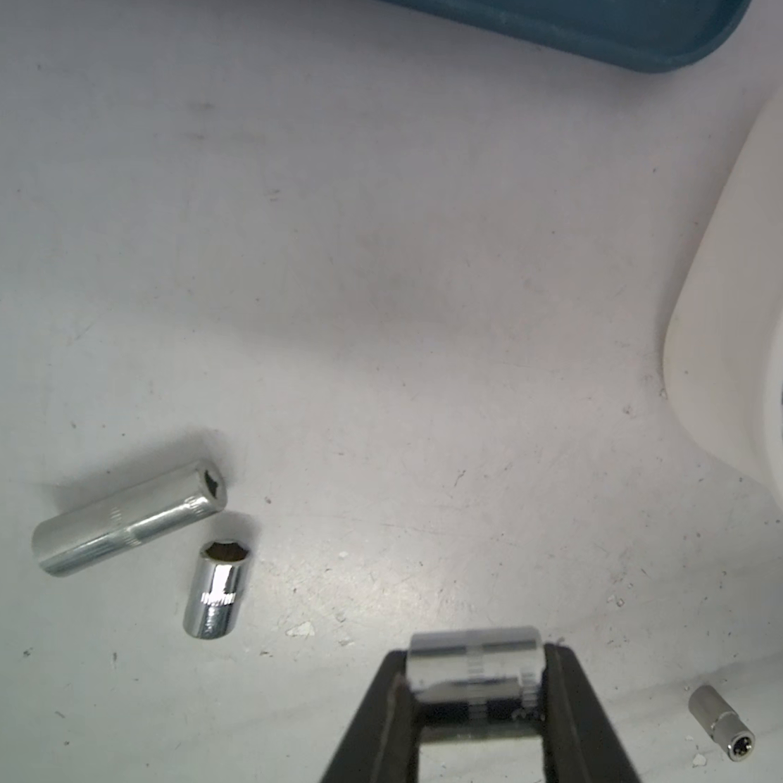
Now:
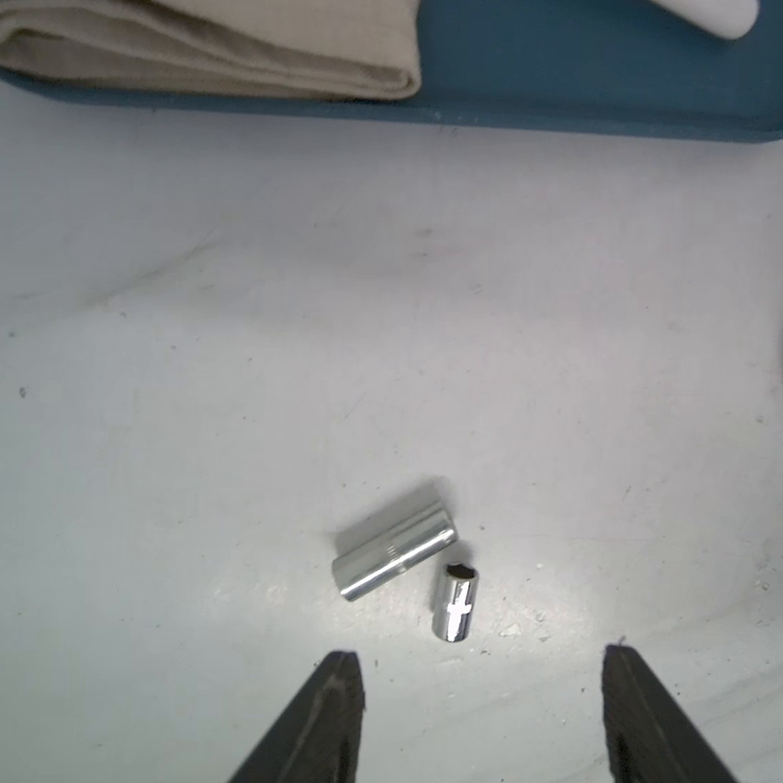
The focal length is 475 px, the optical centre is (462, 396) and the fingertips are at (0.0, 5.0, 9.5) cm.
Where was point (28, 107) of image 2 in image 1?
out of view
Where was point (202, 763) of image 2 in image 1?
out of view
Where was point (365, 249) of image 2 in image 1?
[110, 115]
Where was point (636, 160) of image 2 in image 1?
[496, 66]
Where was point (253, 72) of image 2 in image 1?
out of view
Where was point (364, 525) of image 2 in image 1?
[102, 481]
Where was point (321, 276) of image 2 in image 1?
[45, 140]
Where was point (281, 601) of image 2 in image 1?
out of view
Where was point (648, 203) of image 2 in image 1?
[507, 124]
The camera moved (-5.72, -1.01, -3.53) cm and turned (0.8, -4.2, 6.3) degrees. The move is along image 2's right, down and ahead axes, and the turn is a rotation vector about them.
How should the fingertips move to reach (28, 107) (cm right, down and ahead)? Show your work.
In image 1: out of view, so can't triangulate
Estimated depth ≈ 14.6 cm
Right of the camera ≈ -13.4 cm
Down from the camera ≈ -8.4 cm
From the fingertips = (right, down, depth) − fingertips = (-13.4, -8.4, 14.6) − (0.0, 5.0, 9.5) = (-13.4, -13.4, 5.1) cm
Would closing now pinch that exact spot? no
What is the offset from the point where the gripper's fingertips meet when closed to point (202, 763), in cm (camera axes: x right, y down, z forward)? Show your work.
In image 1: out of view, so can't triangulate
Estimated depth ≈ 19.1 cm
Right of the camera ≈ -10.5 cm
Down from the camera ≈ 13.9 cm
From the fingertips = (right, down, depth) − fingertips = (-10.5, 13.9, 19.1) − (0.0, 5.0, 9.5) = (-10.5, 8.9, 9.6) cm
Would closing now pinch that exact spot? no
